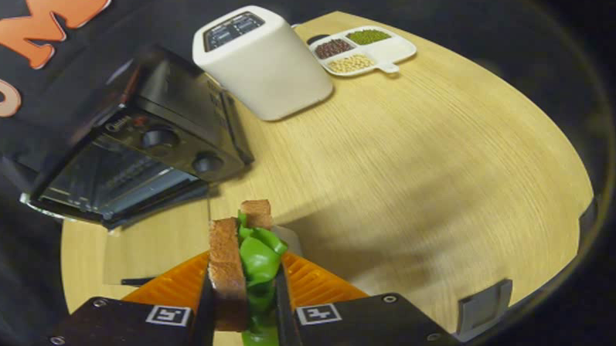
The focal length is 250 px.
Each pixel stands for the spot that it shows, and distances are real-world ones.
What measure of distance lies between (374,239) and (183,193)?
0.263 metres

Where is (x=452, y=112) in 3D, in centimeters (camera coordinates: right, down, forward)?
(17.3, -7.6, 25.1)

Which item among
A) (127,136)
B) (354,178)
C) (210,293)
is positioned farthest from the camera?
(354,178)

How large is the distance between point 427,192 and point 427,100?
5.13 inches

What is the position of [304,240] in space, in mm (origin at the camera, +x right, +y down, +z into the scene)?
(-2, 80, 255)

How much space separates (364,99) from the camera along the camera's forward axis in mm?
308

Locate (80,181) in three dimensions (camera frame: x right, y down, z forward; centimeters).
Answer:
(-42.8, 2.2, 34.1)

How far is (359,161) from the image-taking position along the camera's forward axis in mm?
272

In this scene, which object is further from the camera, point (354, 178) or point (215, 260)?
point (354, 178)

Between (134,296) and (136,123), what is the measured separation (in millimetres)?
180

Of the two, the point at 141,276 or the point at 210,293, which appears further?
the point at 141,276

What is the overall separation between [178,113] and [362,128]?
20.4 centimetres

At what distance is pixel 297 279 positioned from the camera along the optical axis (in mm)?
108

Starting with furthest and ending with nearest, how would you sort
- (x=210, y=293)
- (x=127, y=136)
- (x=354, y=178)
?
(x=354, y=178) → (x=127, y=136) → (x=210, y=293)

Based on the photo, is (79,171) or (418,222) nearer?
(418,222)

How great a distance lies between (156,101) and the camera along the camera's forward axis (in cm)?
19.7

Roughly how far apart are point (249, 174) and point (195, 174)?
72mm

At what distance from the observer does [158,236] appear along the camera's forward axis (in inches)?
13.61

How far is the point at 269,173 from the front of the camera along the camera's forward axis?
31.3 cm

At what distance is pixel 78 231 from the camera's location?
501 millimetres

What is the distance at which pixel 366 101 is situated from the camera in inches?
12.03

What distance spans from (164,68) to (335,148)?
0.236m

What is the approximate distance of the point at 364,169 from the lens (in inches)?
10.49
